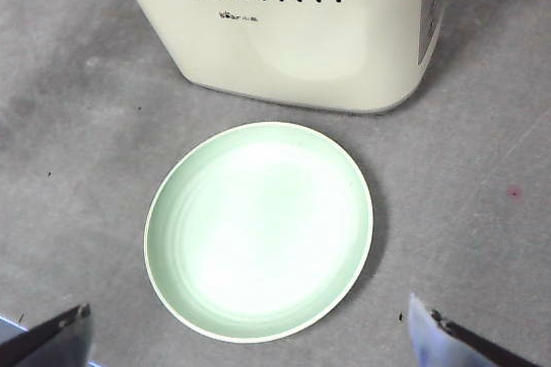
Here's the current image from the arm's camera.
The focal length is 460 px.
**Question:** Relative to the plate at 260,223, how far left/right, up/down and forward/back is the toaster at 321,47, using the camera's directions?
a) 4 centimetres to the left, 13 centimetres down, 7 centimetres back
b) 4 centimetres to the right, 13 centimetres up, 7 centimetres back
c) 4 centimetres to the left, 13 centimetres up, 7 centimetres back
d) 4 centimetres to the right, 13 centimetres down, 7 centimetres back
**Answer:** b

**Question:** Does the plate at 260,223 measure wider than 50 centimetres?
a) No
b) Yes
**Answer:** a

